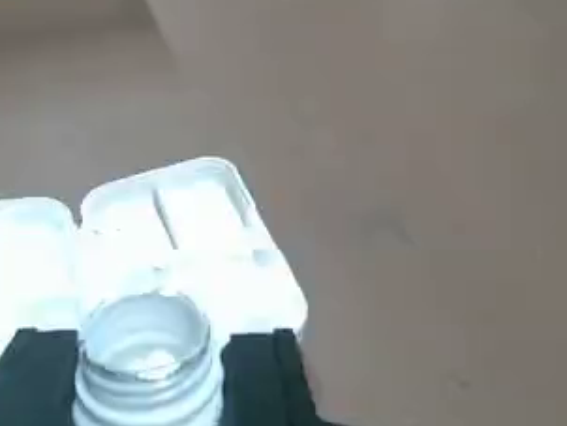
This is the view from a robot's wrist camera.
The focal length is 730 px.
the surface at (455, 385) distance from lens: 29.7 centimeters
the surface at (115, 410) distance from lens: 12.0 centimeters
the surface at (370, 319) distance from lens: 31.6 centimeters
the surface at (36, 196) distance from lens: 35.0 centimeters
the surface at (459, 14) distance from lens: 51.2 centimeters
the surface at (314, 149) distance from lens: 39.4 centimeters
